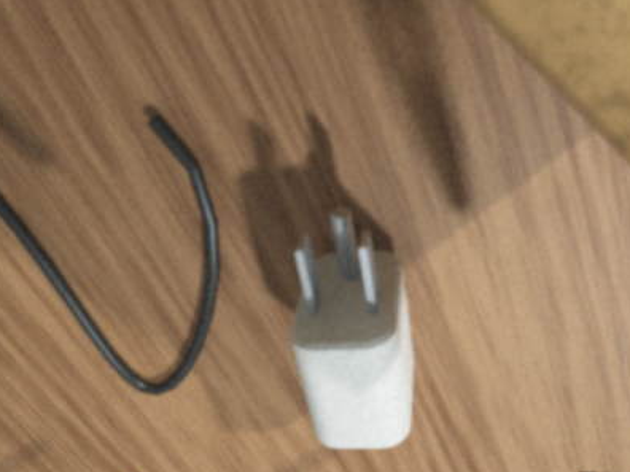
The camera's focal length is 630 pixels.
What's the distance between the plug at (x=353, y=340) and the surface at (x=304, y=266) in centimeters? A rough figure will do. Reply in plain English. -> 2 centimetres
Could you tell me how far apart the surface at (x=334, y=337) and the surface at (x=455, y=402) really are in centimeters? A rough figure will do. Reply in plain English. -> Around 7 centimetres, point to point.
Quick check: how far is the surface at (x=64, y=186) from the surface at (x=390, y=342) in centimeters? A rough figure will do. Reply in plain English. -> 9 centimetres or so.
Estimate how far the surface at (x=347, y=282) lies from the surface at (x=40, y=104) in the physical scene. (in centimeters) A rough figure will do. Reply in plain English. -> That's roughly 8 centimetres.
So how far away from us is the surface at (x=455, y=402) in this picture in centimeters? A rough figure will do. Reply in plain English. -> Its depth is about 18 centimetres.
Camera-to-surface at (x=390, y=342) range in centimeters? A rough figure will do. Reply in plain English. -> About 12 centimetres.
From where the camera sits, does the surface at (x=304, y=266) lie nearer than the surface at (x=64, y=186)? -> Yes
